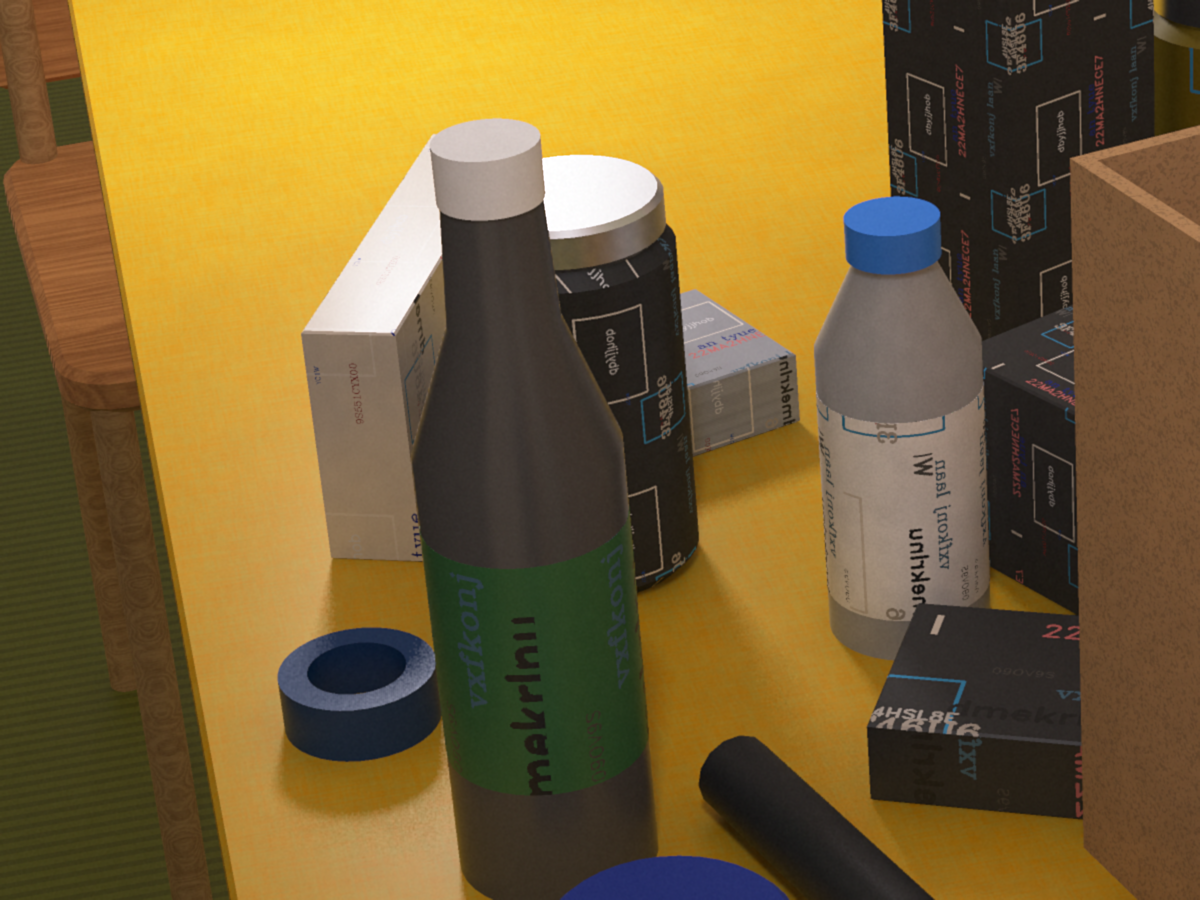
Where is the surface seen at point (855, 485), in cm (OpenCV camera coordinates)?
(8.1, 1.1, 109.3)

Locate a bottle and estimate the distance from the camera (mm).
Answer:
(899,432), 1078 mm

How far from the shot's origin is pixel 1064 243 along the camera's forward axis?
4.094 feet

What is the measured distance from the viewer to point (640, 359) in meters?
1.126

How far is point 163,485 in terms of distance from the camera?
4.160 feet

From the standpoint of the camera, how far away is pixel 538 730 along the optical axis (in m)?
0.981

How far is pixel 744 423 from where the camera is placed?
125.9 cm

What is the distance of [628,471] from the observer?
3.743ft

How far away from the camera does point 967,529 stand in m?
1.102

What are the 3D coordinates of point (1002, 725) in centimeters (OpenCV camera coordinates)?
(12.0, 8.2, 102.7)

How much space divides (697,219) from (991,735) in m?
0.463

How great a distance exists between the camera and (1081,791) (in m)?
1.023

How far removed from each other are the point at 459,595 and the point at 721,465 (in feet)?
0.961

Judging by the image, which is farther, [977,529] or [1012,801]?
[977,529]

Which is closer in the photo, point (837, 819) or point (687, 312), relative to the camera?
point (837, 819)

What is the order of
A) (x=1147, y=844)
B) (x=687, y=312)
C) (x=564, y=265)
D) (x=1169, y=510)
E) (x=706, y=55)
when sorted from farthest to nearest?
(x=706, y=55), (x=687, y=312), (x=564, y=265), (x=1147, y=844), (x=1169, y=510)

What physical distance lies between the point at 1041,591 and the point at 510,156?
31.0cm

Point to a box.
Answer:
(982, 713)

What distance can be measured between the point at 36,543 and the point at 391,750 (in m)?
1.963
